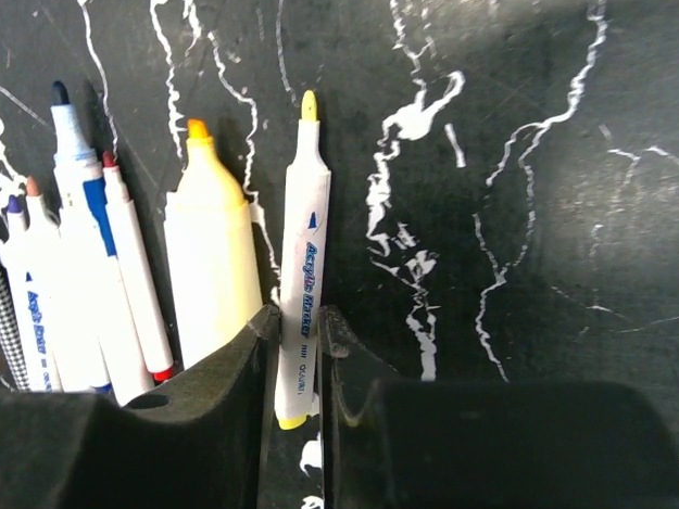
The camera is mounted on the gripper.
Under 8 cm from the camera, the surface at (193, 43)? No
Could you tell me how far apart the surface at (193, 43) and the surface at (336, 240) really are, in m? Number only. 0.069
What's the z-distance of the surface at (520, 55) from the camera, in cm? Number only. 10.8
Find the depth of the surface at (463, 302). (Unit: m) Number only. 0.135
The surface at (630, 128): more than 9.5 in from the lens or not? No
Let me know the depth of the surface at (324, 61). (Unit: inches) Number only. 4.8
